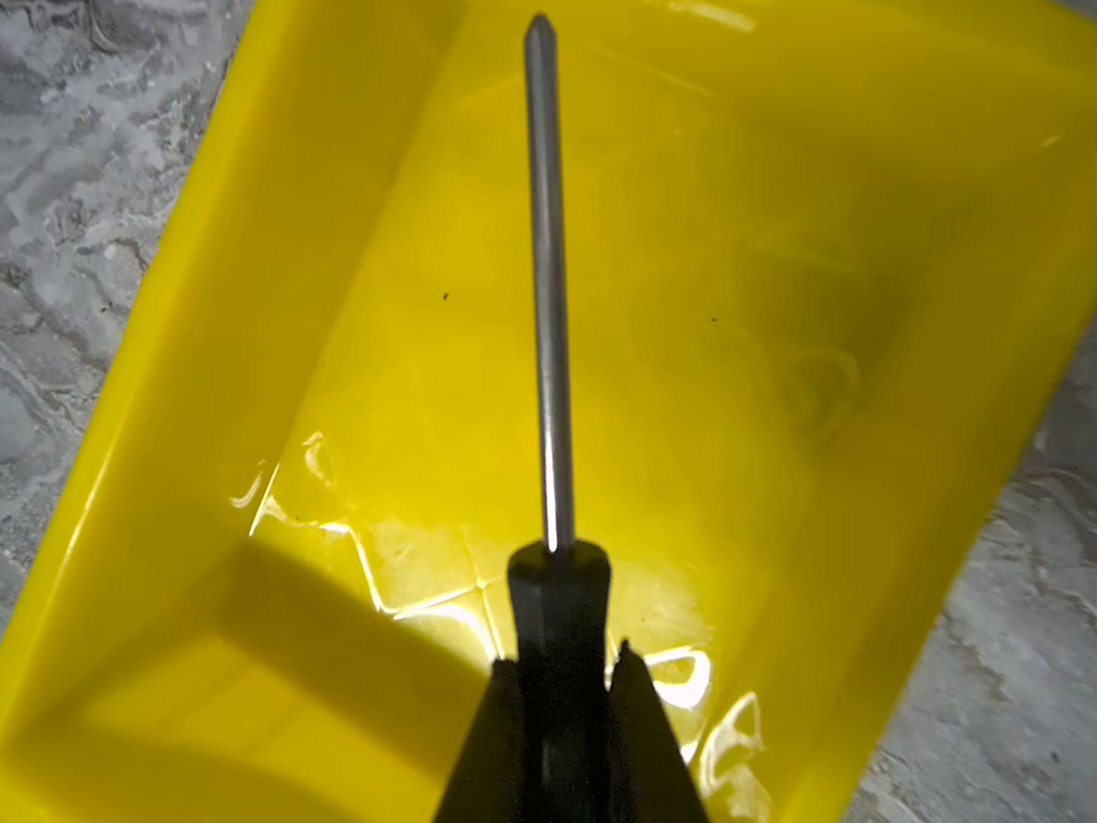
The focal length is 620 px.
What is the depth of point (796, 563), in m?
0.183
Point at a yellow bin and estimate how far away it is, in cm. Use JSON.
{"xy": [868, 152], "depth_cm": 18.8}
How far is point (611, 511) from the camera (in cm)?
20.0
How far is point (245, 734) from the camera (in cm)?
17.9
